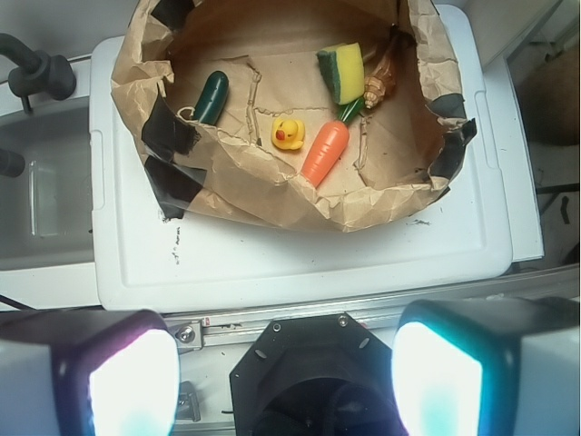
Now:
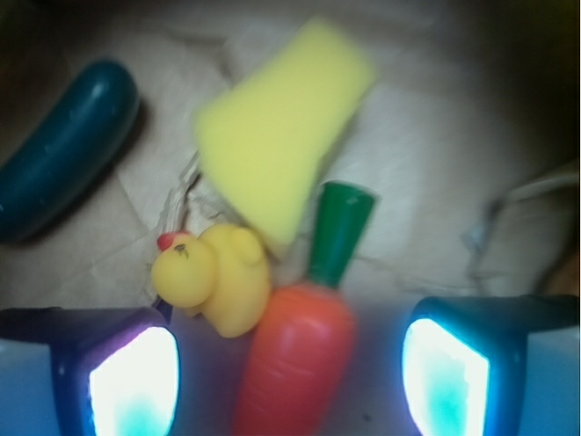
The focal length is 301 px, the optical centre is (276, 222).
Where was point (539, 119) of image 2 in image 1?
[358, 44]
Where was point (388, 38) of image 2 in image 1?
[298, 37]
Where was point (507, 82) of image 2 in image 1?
[342, 36]
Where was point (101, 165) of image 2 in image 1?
[223, 106]
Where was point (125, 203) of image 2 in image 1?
[232, 119]
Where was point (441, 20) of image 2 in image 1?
[313, 25]
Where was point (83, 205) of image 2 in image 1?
[217, 125]
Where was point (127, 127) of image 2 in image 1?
[228, 91]
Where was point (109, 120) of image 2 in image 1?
[224, 89]
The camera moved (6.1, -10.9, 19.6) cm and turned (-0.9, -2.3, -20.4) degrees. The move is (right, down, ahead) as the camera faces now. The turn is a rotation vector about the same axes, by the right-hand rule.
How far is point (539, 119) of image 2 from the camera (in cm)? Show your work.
Same point in image 1: (358, 44)
Lens distortion: too large to triangulate
Depth ≈ 10.0 cm
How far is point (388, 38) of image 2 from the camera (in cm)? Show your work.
Same point in image 1: (298, 37)
Lens distortion: too large to triangulate
Depth ≈ 10.4 cm
